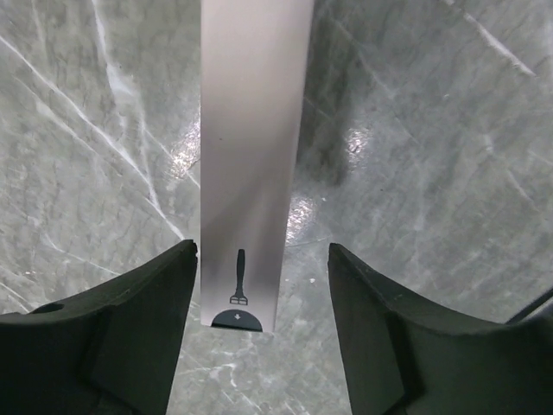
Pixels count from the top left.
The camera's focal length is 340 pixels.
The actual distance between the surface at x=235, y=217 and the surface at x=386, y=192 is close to 9.2cm.
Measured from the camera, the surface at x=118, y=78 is 16.3cm away.
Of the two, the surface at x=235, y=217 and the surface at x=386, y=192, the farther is the surface at x=386, y=192.
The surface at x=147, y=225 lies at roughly 19.6cm from the camera.
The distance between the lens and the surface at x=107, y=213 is 19.4cm.
